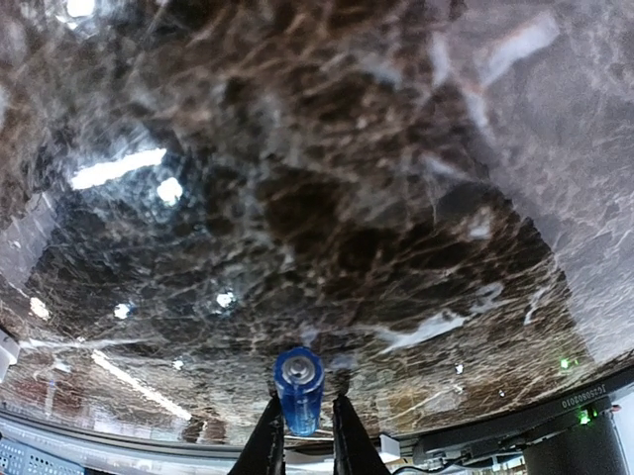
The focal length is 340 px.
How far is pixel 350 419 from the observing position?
7.8 centimetres

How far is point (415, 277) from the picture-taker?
52 mm

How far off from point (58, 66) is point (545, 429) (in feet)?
0.78

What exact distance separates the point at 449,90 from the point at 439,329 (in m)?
0.05

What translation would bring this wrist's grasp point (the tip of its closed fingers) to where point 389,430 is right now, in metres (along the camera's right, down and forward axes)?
(0.037, 0.035, 0.040)

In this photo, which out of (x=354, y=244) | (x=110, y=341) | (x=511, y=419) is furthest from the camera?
(x=511, y=419)

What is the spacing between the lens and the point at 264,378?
0.08m

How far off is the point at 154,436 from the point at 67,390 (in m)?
0.07

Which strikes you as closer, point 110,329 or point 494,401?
point 110,329

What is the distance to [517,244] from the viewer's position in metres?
0.05

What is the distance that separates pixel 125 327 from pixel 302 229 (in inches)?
1.78

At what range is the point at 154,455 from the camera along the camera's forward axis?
197 mm

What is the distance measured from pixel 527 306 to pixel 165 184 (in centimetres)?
7.1

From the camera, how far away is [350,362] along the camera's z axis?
0.07m

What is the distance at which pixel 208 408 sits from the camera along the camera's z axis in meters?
0.10

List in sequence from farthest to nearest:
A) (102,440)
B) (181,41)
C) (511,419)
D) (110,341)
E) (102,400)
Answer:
1. (102,440)
2. (511,419)
3. (102,400)
4. (110,341)
5. (181,41)

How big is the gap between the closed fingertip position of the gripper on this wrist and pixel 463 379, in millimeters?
48

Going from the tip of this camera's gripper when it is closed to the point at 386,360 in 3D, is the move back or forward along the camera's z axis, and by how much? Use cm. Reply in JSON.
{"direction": "back", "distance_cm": 1.9}

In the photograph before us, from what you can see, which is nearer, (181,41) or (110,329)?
(181,41)

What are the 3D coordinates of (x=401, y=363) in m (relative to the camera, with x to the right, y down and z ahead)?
(0.023, 0.030, 0.076)

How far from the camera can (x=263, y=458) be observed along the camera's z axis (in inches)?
2.45

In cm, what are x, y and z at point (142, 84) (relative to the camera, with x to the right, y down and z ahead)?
(-1.6, -1.5, 2.9)

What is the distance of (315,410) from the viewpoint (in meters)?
0.08

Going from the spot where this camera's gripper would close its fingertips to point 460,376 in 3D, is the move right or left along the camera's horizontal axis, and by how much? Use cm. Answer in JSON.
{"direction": "right", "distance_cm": 4.5}

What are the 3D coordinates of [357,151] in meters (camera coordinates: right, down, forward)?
(0.005, -0.009, 0.036)

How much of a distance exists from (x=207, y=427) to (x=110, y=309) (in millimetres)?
92

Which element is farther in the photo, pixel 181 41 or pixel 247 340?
pixel 247 340
